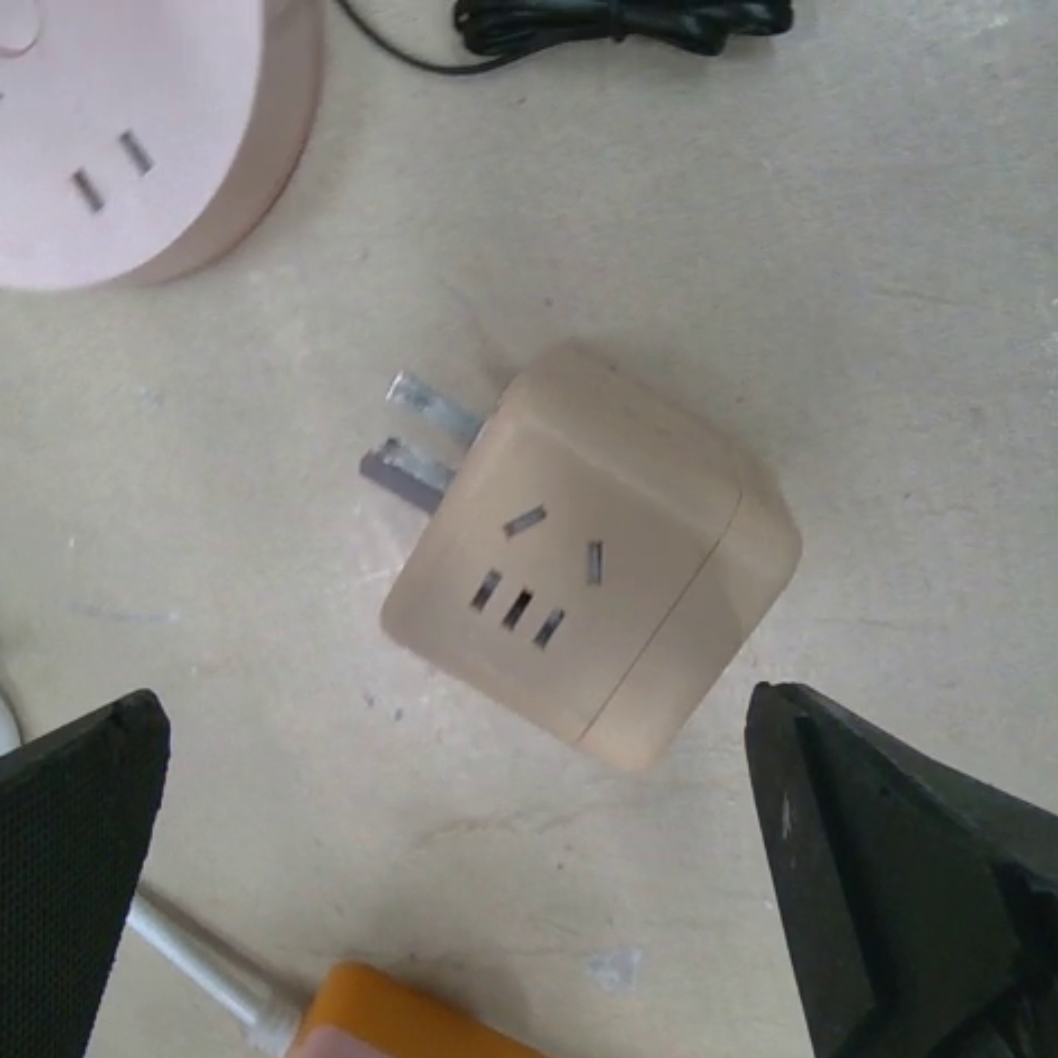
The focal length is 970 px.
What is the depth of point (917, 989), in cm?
9.1
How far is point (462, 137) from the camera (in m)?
0.20
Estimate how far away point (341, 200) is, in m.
0.21
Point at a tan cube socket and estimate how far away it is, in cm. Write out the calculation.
Pixel: (597, 572)
Opposite edges: (457, 476), (740, 645)
Size in pixels = sqrt((740 - 457)^2 + (645 - 476)^2) = 330 px
Real size ≈ 5.7 cm
Distance from the camera = focal length * real size / size in pixels = 970 * 5.7 / 330 = 16.8 cm
